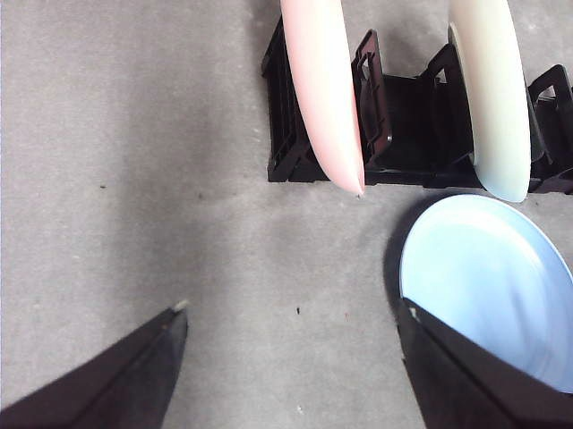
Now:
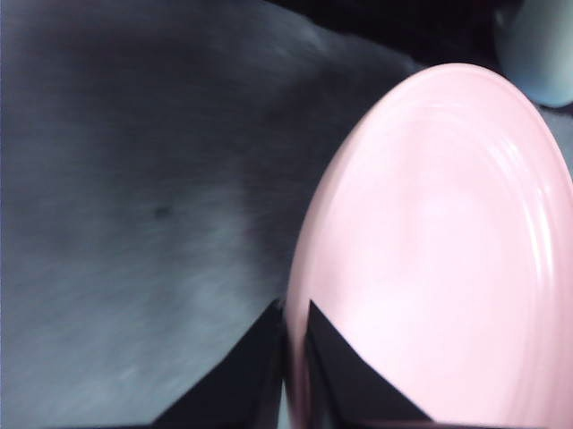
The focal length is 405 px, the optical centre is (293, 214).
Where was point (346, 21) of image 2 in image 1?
[377, 179]
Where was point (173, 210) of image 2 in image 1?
[304, 308]
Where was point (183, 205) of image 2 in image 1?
[308, 304]
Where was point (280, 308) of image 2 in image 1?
on the gripper
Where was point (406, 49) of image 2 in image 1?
[418, 182]
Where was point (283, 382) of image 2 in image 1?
on the gripper
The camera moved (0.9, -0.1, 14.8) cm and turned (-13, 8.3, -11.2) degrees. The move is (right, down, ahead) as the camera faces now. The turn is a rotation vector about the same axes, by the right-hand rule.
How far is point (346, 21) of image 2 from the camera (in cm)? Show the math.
Match in image 1: (377, 179)
Lens distortion: small
With the camera's turn undone = (377, 179) rotated by (13, -8.3, 11.2) degrees = (334, 97)
Parallax in y = 97 - 21 = 76 px
Pixels from centre = 97 - 214 = -117 px
Depth = (focal length * move down - pixels from centre * move ahead) / parallax = (405 * (-0.1) - (-117) * 14.8) / 76 = (-40.5 - (-1731.6)) / 76 = 1691.1 / 76 = 22.3 cm
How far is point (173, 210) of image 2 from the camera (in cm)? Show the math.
Match in image 1: (304, 308)
Lens distortion: small
With the camera's turn undone = (304, 308) rotated by (13, -8.3, 11.2) degrees = (236, 210)
Parallax in x = 236 - 173 = 63 px
Pixels from centre = 236 - 293 = -57 px
Depth = (focal length * move right - pixels from centre * move ahead) / parallax = (405 * 0.9 - (-57) * 14.8) / 63 = (364.5 - (-843.6)) / 63 = 1208.1 / 63 = 19.2 cm
